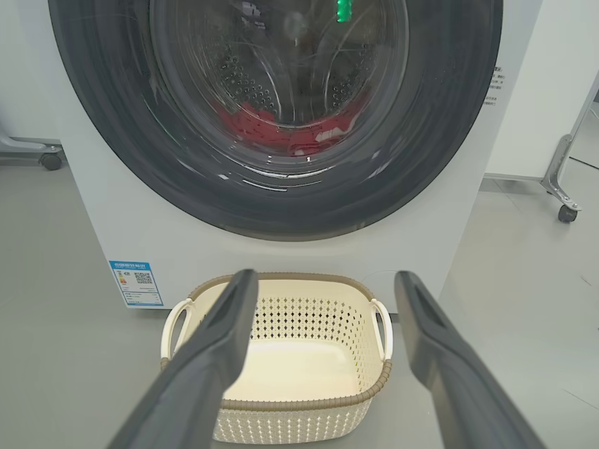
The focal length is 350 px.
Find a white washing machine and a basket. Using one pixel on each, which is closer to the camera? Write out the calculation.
White washing machine: pixel (280, 104), depth ≈ 45.2 cm
Basket: pixel (308, 383), depth ≈ 53.1 cm
Depths: 45.2 < 53.1
Closer to the camera: white washing machine
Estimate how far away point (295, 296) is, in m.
0.553
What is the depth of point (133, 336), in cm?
55.8
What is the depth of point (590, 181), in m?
1.321
